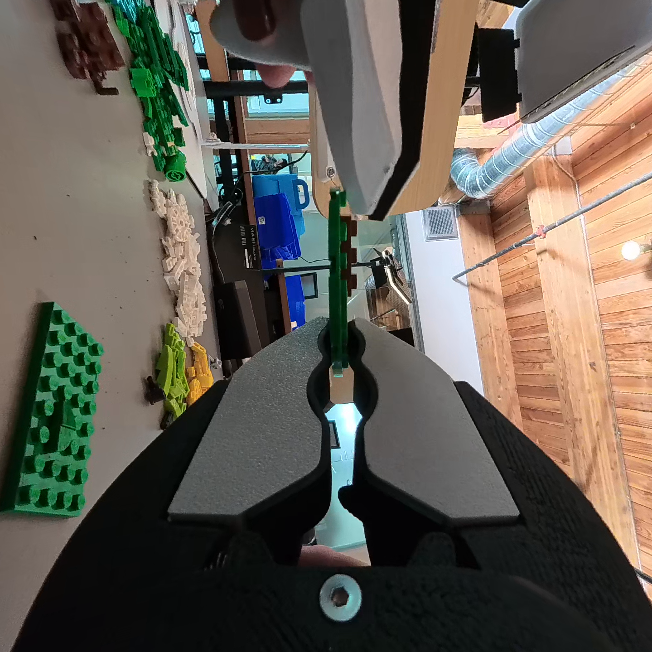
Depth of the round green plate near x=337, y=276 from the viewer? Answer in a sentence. From the lens, the round green plate near x=337, y=276 is about 10.5 cm away.
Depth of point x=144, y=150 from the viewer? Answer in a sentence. From the lens, point x=144, y=150 is about 26.5 cm away.
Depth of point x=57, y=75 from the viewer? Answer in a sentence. From the lens, point x=57, y=75 is about 15.9 cm away.
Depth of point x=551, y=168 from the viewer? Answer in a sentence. From the lens, point x=551, y=168 is about 301.0 cm away.
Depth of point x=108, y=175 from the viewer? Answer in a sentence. From the lens, point x=108, y=175 is about 19.6 cm away.
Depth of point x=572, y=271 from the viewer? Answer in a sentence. From the lens, point x=572, y=271 is about 293.6 cm away.
